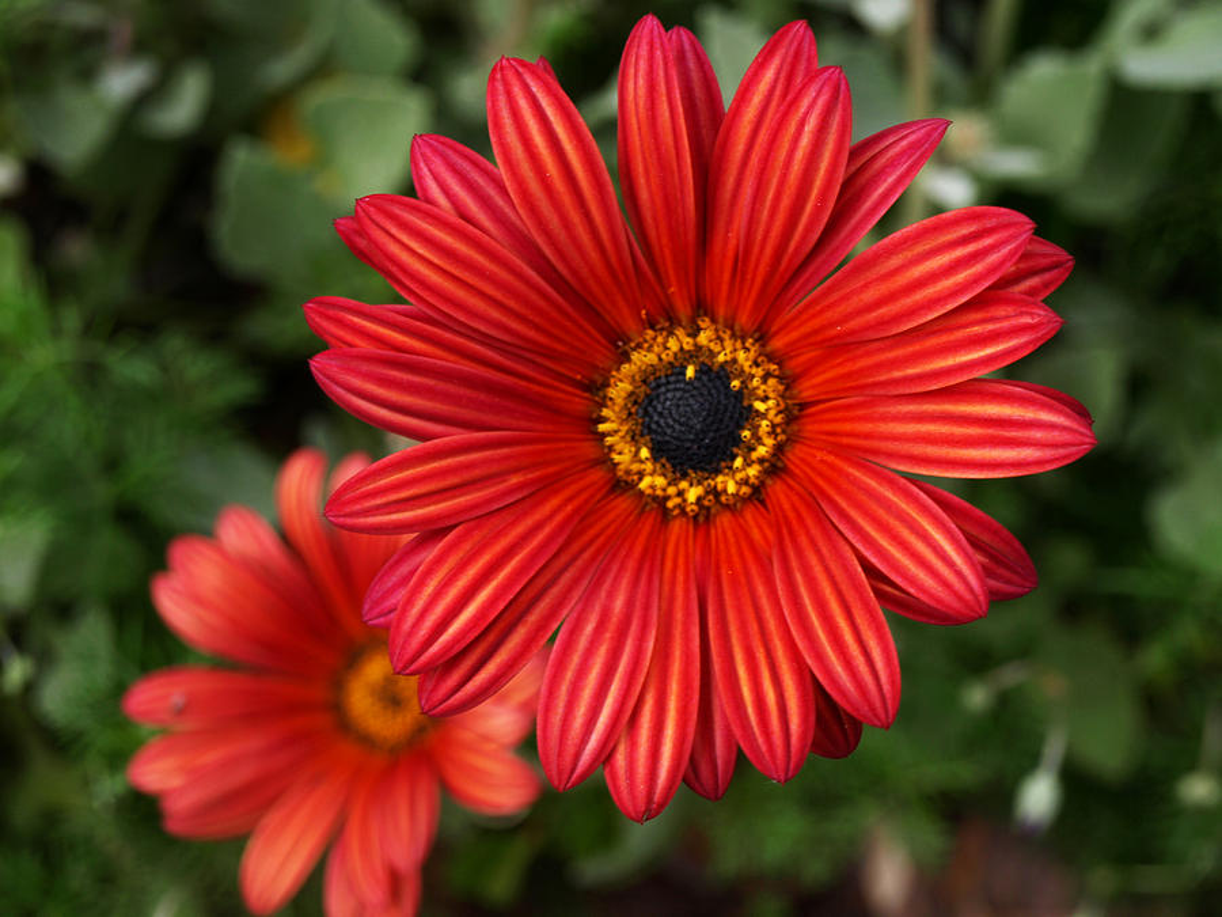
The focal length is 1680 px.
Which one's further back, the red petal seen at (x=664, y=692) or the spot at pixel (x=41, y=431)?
the spot at pixel (x=41, y=431)
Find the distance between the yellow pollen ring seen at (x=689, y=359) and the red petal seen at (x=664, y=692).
3.9 cm
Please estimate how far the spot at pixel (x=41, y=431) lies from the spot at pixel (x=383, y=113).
6.2 cm
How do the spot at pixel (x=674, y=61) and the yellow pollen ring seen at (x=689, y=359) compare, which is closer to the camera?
the spot at pixel (x=674, y=61)
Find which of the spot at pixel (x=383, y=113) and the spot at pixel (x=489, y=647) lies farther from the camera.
the spot at pixel (x=383, y=113)
